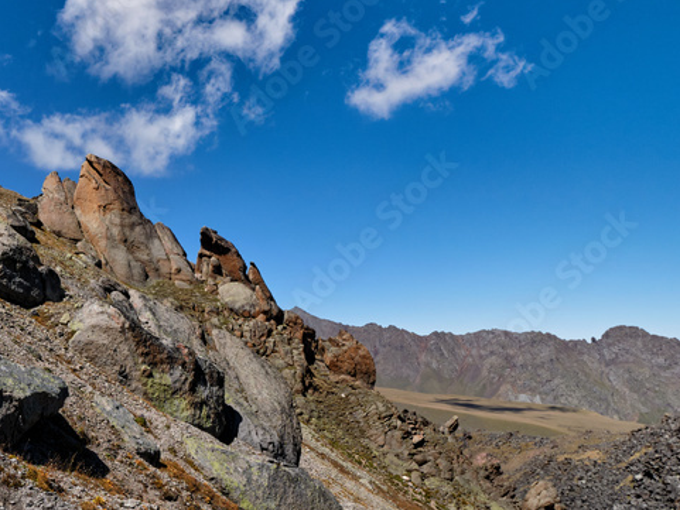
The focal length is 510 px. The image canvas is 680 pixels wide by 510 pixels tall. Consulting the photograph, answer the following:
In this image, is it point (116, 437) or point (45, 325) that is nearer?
point (116, 437)

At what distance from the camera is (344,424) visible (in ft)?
170

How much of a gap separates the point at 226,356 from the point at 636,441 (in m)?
62.9

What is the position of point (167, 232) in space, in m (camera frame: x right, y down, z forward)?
(-22.74, -2.78, 61.66)

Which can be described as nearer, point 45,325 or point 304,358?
point 45,325

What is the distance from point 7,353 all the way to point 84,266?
82.4 ft

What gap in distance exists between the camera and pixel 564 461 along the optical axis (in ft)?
280

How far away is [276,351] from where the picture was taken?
5364 cm

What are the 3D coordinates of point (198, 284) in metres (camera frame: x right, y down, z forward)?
(-17.70, 3.71, 58.59)

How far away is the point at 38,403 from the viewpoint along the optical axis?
573 inches

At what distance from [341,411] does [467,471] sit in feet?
44.6

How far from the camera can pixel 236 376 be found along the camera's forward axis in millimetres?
40879

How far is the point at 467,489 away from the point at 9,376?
46.8m

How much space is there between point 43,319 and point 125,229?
1238 inches

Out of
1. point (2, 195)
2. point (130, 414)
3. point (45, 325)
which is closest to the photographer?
point (130, 414)

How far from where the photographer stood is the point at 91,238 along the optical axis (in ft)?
181

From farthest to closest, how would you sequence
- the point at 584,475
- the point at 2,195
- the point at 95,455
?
the point at 584,475 > the point at 2,195 > the point at 95,455

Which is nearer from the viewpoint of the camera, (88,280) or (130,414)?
(130,414)

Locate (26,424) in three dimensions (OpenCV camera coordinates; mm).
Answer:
(-10147, 5506, 14132)

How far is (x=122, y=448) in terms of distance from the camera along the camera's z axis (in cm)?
1839

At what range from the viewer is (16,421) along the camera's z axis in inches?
542

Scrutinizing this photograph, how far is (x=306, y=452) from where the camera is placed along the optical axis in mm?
40839

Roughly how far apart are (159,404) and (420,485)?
30193 millimetres
